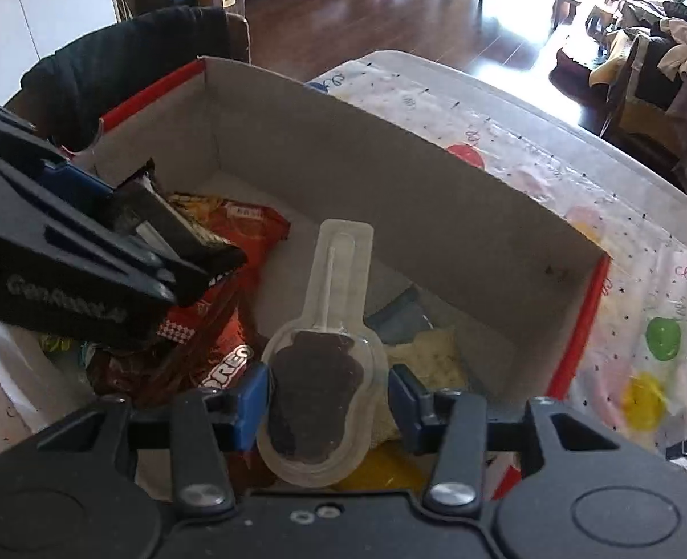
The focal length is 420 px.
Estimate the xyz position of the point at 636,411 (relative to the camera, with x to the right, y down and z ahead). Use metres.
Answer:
(0.209, 0.094, 0.239)

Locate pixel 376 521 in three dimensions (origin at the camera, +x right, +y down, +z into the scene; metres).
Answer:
(0.005, 0.034, 0.053)

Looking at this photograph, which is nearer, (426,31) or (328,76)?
(328,76)

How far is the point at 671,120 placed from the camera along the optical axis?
4.037 ft

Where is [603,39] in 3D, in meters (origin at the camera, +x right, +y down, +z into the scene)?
(1.776, -1.606, 2.134)

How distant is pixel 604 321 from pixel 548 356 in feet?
0.49

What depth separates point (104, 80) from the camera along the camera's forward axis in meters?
0.43

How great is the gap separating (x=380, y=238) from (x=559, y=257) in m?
0.12

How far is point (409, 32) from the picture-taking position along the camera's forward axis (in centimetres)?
214.6

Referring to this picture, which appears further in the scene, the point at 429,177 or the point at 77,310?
the point at 429,177

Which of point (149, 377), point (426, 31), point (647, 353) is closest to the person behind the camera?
point (149, 377)

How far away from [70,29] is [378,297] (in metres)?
1.81

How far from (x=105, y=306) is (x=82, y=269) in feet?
0.04

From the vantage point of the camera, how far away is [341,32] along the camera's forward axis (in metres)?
2.07

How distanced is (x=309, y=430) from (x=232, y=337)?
86mm

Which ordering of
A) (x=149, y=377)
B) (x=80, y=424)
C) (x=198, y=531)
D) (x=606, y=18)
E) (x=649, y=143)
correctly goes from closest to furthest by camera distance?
(x=198, y=531)
(x=80, y=424)
(x=149, y=377)
(x=649, y=143)
(x=606, y=18)

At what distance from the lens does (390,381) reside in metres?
0.13

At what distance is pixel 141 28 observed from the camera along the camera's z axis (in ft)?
1.44

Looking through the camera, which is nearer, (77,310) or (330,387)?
(77,310)

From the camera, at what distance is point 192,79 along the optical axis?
25.2 cm

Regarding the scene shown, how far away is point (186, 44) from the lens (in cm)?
48.1

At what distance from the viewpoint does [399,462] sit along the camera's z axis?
20.0cm

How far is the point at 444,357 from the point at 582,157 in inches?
12.59
